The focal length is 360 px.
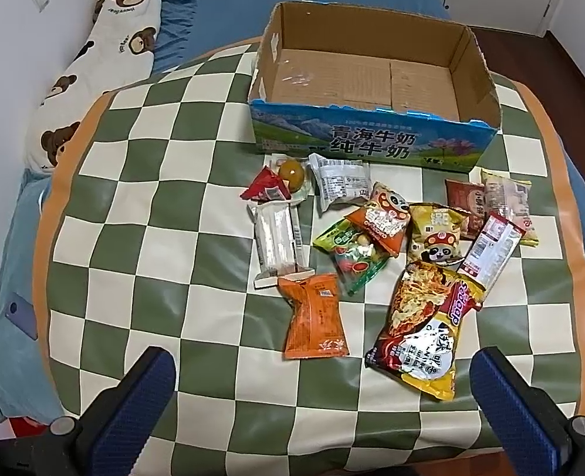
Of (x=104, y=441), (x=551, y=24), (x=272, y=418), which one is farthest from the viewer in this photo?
(x=551, y=24)

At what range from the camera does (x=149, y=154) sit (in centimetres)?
51.6

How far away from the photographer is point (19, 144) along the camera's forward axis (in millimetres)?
869

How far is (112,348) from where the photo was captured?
42.3 centimetres

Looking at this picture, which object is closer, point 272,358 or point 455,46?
point 272,358

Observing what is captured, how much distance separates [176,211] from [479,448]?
51.4cm

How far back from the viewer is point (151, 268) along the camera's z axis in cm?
45.7

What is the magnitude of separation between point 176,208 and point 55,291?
0.736 feet

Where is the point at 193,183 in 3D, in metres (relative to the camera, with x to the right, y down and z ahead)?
(-0.141, -0.078, 0.497)

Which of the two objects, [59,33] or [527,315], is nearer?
[527,315]

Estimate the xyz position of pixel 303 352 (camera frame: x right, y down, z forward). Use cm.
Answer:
(1.2, 13.7, 41.8)

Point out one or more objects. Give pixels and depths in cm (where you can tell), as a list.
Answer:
- large noodle pack (422,327): 39.8 cm
- orange packet (314,315): 43.3 cm
- clear wafer pack (278,242)
- green-and-cream checked mat (178,210): 48.5 cm
- empty cardboard milk box (366,80): 56.1 cm
- red stick pack (489,248): 44.2 cm

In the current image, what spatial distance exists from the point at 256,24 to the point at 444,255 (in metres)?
1.153

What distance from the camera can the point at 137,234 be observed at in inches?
18.60

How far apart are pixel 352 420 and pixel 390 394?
57mm

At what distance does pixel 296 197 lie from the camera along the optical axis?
48.9 cm

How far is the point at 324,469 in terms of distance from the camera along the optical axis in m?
0.393

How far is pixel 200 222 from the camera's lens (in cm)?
48.0
